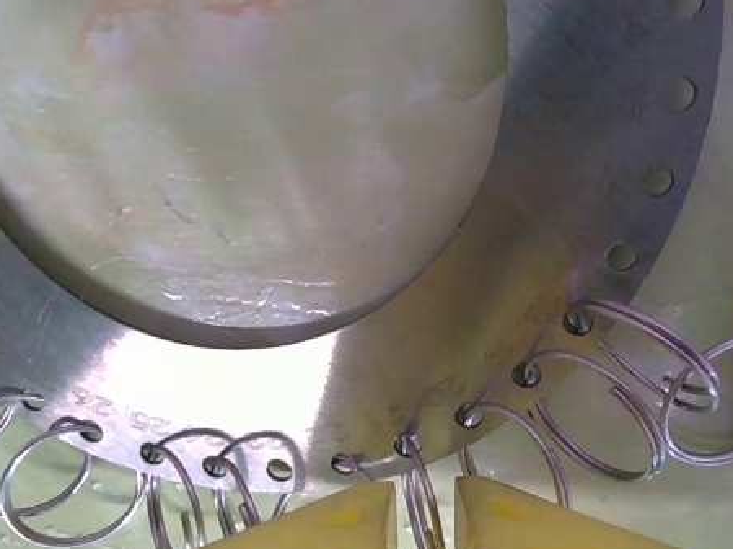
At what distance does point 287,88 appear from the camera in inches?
3.65

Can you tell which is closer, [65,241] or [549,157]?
[549,157]

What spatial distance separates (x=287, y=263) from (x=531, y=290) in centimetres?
3.8

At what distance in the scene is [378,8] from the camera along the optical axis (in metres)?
0.087

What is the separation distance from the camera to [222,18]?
9.1 cm

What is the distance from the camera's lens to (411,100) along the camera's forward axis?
0.294 feet

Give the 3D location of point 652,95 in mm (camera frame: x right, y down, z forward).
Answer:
(39, -24, 82)

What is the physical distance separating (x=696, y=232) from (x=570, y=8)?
36 mm

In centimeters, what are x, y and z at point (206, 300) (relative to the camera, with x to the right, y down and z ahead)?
(-2.6, 0.4, 10.6)

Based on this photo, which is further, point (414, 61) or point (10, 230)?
point (10, 230)

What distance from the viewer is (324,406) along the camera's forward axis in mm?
106

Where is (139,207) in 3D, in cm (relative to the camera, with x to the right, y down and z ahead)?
(-3.6, -1.1, 10.3)

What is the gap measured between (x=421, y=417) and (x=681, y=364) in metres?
0.041

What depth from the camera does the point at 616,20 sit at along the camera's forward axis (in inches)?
3.17

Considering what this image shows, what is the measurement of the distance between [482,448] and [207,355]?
0.048 metres

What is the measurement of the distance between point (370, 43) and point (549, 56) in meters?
0.025

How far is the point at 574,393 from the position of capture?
9.8cm

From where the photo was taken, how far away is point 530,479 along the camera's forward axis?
0.342 ft

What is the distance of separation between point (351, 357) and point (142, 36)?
5.8cm

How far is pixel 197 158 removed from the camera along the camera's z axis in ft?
0.324

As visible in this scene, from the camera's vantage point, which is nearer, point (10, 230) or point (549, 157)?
point (549, 157)
